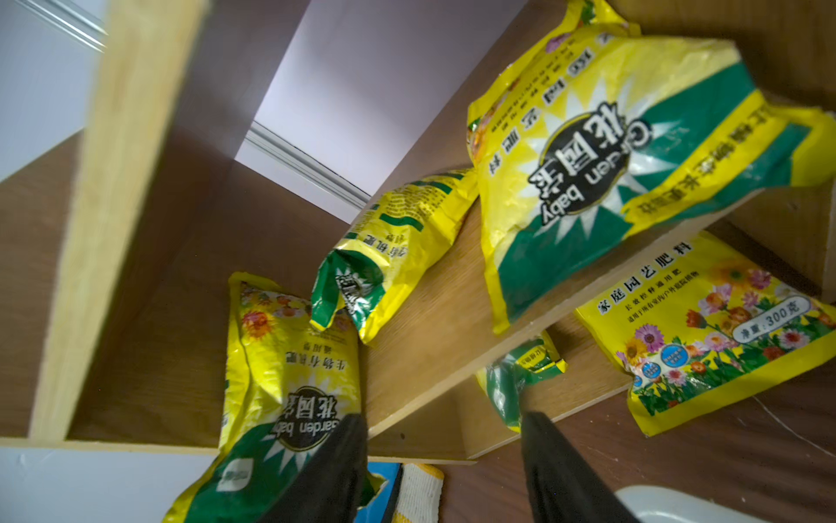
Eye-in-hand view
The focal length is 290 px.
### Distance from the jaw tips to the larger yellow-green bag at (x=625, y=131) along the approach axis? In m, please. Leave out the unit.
0.051

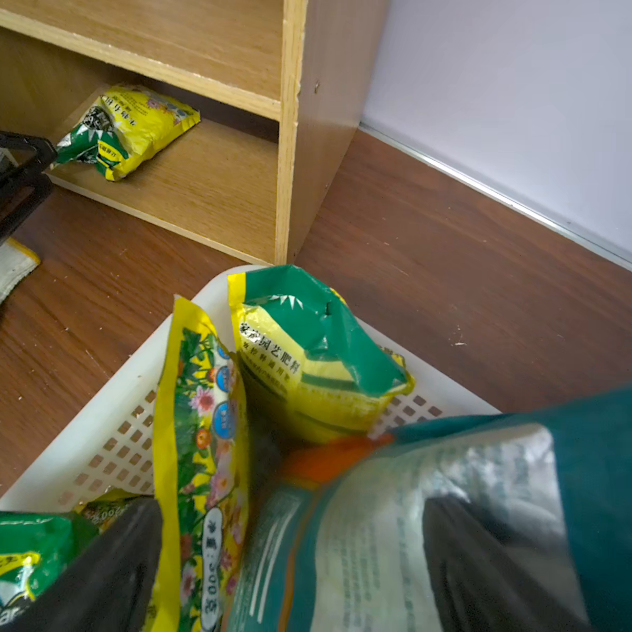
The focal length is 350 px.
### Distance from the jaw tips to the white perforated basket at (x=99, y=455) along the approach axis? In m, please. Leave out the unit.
0.082

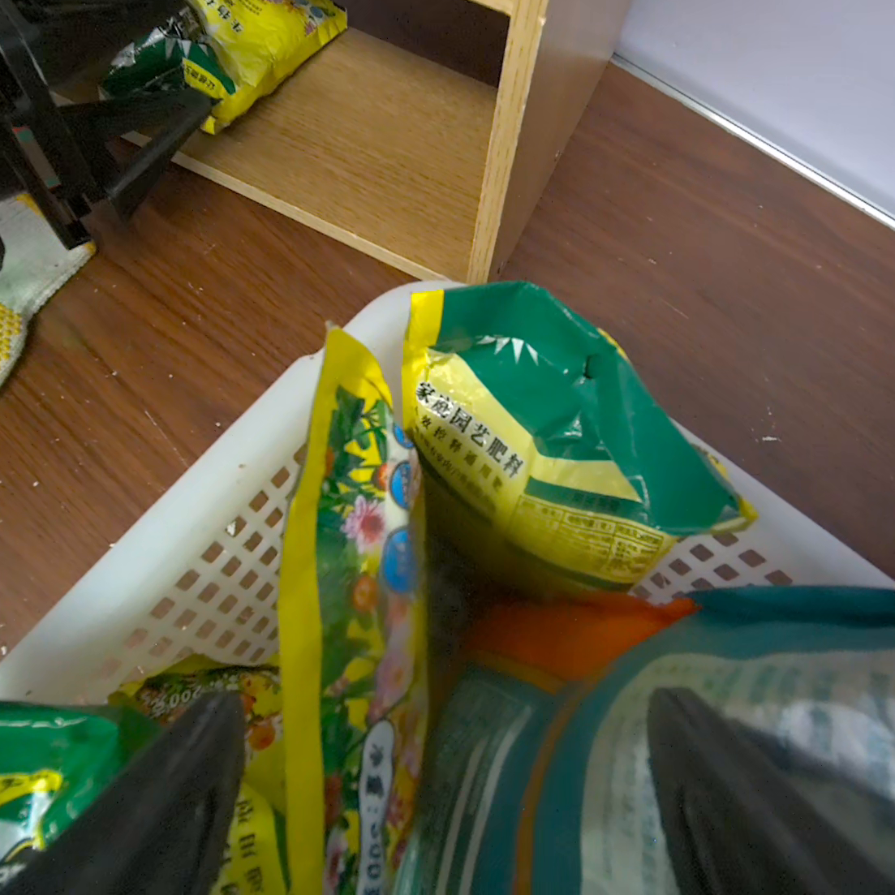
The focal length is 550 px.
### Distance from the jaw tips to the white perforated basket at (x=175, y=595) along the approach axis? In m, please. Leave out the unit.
0.069

